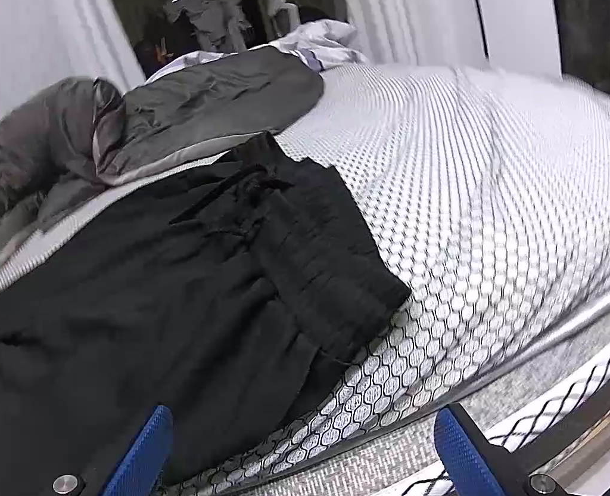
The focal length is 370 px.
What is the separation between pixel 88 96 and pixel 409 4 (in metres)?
1.534

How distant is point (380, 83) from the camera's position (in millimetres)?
699

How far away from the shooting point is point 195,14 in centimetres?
294.8

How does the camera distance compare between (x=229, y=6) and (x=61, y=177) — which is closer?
(x=61, y=177)

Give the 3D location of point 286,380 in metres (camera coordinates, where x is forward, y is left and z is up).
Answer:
(0.160, 0.008, -0.060)

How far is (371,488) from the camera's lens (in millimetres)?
140

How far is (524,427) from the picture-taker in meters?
0.148

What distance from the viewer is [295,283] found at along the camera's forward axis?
0.660ft

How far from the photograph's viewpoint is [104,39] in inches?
56.75

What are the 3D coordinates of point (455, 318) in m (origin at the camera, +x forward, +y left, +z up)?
(0.182, -0.081, -0.035)

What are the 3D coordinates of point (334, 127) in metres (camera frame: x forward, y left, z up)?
(0.522, -0.043, 0.179)

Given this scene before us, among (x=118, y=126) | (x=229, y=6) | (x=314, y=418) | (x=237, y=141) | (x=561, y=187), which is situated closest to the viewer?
(x=314, y=418)

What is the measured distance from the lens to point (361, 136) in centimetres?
44.7

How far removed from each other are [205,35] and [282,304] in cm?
374.6

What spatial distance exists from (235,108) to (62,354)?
0.624 metres

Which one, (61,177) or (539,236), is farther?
(61,177)

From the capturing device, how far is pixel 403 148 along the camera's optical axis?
0.367 metres

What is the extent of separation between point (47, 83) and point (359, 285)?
2085mm

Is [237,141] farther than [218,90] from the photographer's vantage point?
No

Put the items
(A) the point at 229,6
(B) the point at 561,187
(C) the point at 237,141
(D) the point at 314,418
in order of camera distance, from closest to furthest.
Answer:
(D) the point at 314,418 → (B) the point at 561,187 → (C) the point at 237,141 → (A) the point at 229,6

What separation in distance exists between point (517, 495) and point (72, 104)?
1044 millimetres

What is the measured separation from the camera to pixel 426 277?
204mm

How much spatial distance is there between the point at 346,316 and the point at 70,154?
2.914 feet
